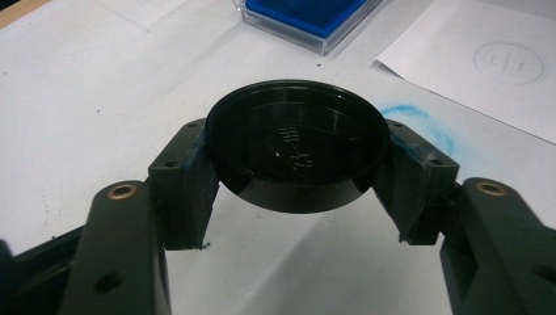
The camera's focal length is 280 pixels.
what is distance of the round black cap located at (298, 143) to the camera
~11.4cm
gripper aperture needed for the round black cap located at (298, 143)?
~5.8cm
